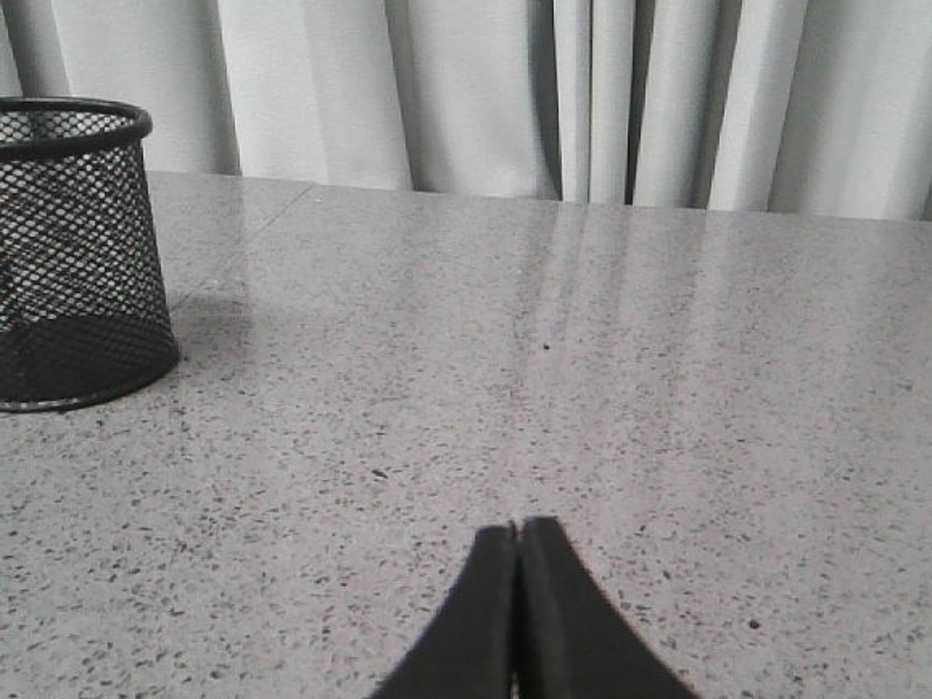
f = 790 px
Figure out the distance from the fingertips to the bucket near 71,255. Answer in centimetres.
The bucket near 71,255 is 23.1 cm away.
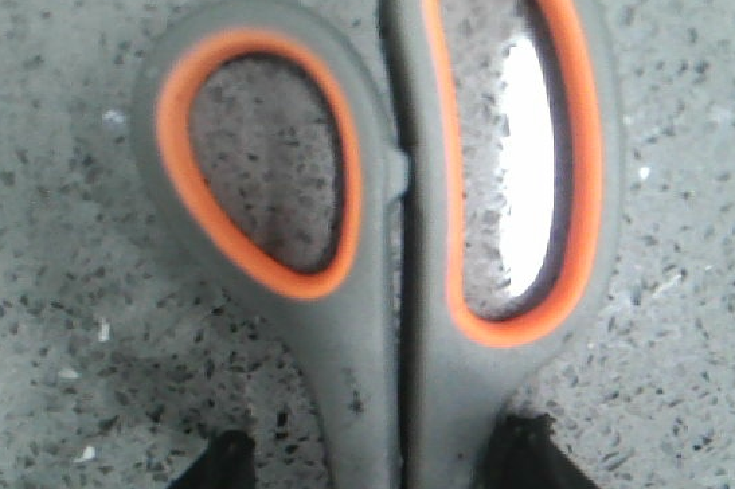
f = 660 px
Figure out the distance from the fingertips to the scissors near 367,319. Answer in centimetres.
The scissors near 367,319 is 2.9 cm away.
